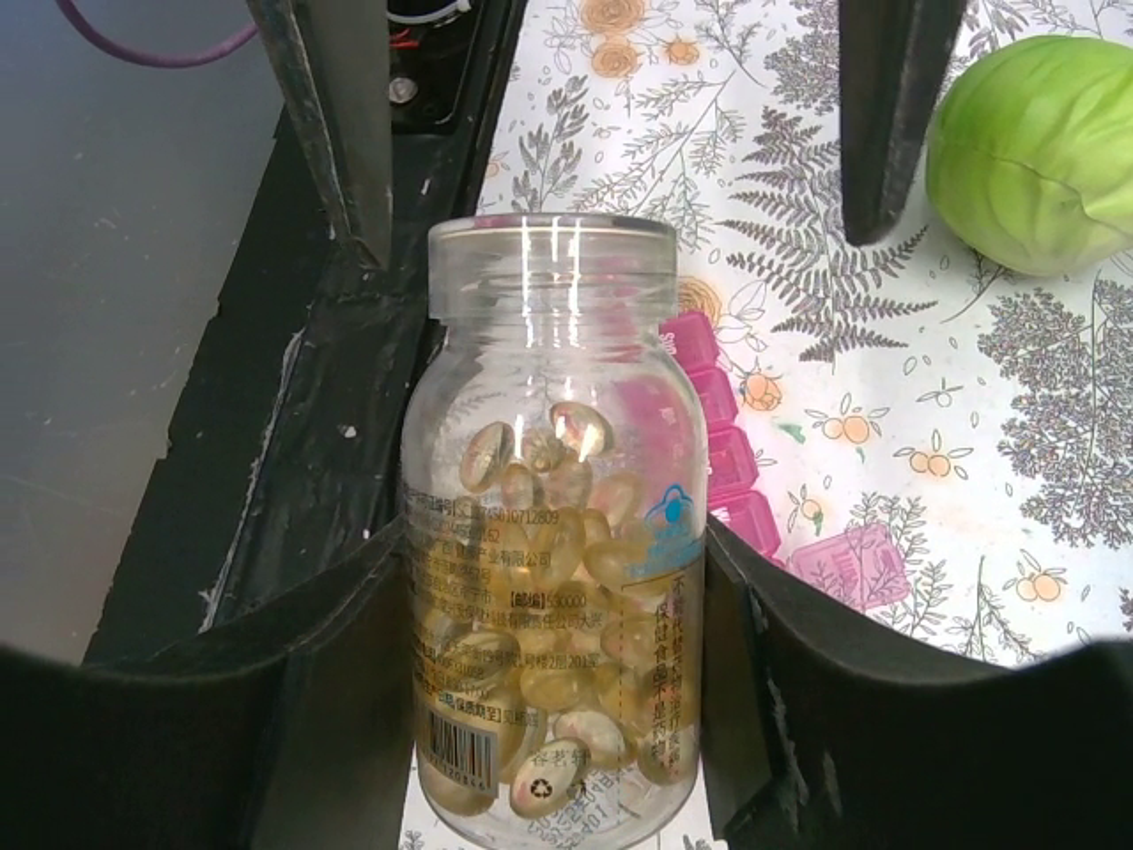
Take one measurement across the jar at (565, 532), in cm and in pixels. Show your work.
Real size ≈ 4.6 cm
Opposite edges: (408, 532), (703, 532)
Apparent size = 703 - 408 = 295 px
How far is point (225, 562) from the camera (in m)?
0.317
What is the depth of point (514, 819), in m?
0.102
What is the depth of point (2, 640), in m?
0.317
